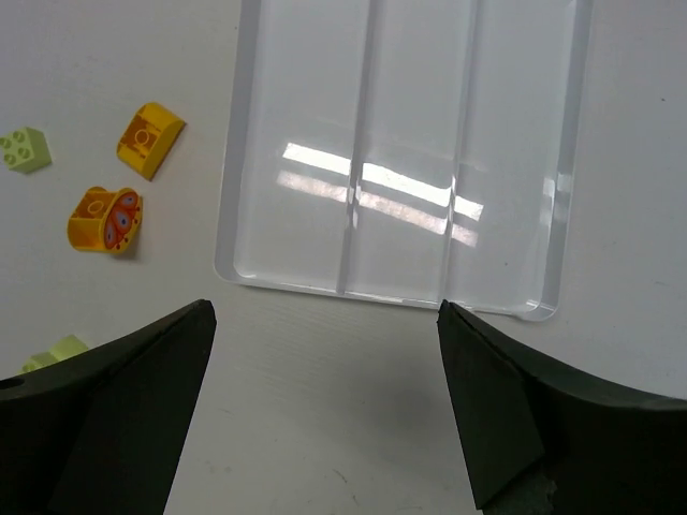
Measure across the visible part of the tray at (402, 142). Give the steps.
True size ~ 28.5 cm
Edge pixels: (231, 123), (572, 161)
Size in pixels = sqrt((572 - 231)**2 + (161 - 123)**2) = 343 px
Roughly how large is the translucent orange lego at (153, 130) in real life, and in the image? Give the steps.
True size ~ 5.8 cm
Edge pixels: (131, 166), (166, 110)
Size in pixels = sqrt((166 - 131)**2 + (166 - 110)**2) = 66 px
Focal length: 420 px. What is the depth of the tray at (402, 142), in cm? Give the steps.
Distance from the camera = focal length * true size / size in pixels = 420 * 28.5 / 343 = 34.9 cm
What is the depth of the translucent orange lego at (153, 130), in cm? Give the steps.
Distance from the camera = focal length * true size / size in pixels = 420 * 5.8 / 66 = 36.9 cm
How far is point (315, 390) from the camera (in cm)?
36.2
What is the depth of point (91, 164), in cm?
39.5
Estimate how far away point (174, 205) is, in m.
0.38
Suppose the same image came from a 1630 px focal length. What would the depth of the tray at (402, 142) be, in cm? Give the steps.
Distance from the camera = focal length * true size / size in pixels = 1630 * 28.5 / 343 = 135.4 cm
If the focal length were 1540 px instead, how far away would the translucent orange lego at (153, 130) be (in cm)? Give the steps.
Distance from the camera = focal length * true size / size in pixels = 1540 * 5.8 / 66 = 135.3 cm
